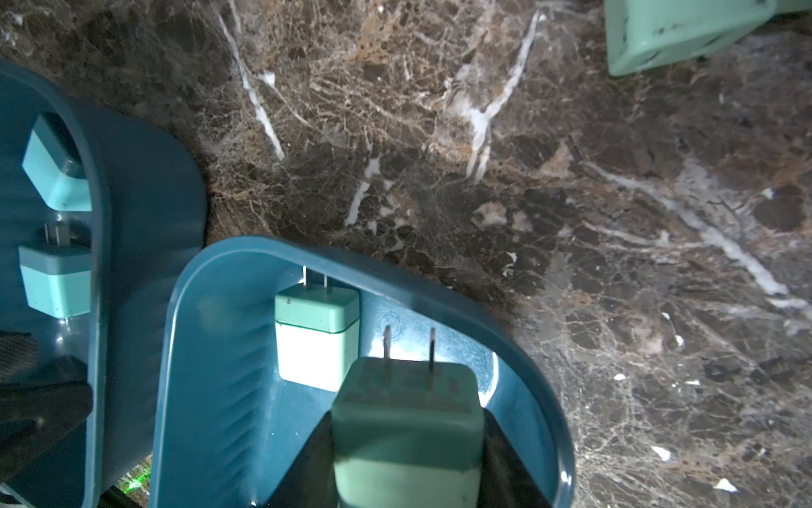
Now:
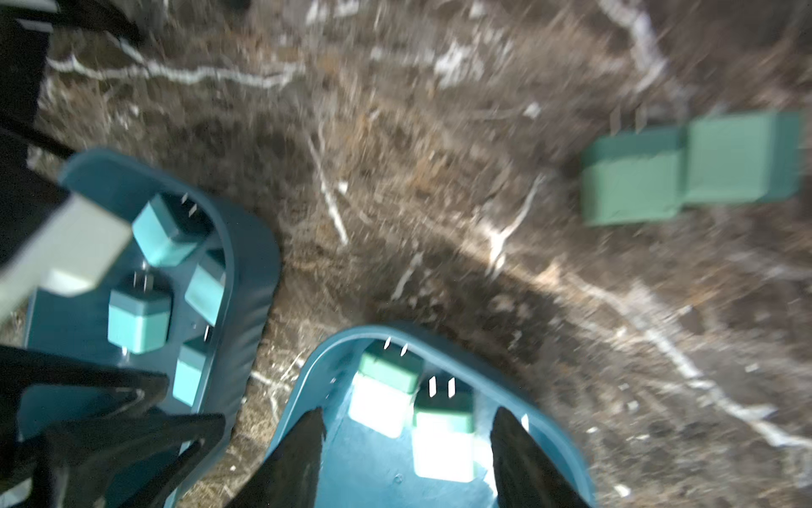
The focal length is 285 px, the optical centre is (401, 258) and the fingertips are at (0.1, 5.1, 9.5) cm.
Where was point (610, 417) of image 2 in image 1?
[646, 357]
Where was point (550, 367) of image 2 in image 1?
[561, 296]
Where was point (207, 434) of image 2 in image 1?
[45, 412]
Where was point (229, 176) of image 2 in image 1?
[135, 87]
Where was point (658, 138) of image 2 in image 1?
out of view
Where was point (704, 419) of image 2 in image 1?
[791, 352]
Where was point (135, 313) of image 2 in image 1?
[47, 271]
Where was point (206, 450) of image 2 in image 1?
[55, 435]
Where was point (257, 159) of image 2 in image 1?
[162, 58]
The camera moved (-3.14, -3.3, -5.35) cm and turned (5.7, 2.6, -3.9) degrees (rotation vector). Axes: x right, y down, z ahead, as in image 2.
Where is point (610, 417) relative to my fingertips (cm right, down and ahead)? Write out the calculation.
Match in image 1: (646, 357)
Lens distortion: small
Corrected for the turn = (646, 357) rotated by (-5.7, -2.6, 3.9) degrees = (626, 402)
Shift in x = 626 - 610 = 16 px
Pixels from centre = 626 - 401 = 225 px
Depth = (focal length * move right - pixels from centre * move ahead) / shift = (285 * (-3.14) - 225 * (-5.35)) / 16 = (-894.9 - (-1203.75)) / 16 = 308.85 / 16 = 19.3 cm
Right of the camera ≈ 14.1 cm
Down from the camera ≈ 10.0 cm
From the fingertips = (right, down, depth) - fingertips = (14.1, 10.0, 19.3) - (0.1, 5.1, 9.5) = (14.0, 4.9, 9.8) cm
Would the fingertips close on that exact spot? no
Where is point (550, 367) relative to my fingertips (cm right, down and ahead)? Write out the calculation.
Match in image 1: (561, 296)
Lens distortion: small, but non-square pixels can throw off triangulation
Depth by eye ≈ 19.5 cm
Right of the camera ≈ 10.2 cm
Down from the camera ≈ 7.0 cm
From the fingertips = (right, down, depth) - fingertips = (10.2, 7.0, 19.5) - (0.1, 5.1, 9.5) = (10.1, 1.9, 10.0) cm
Would the fingertips close on that exact spot? no
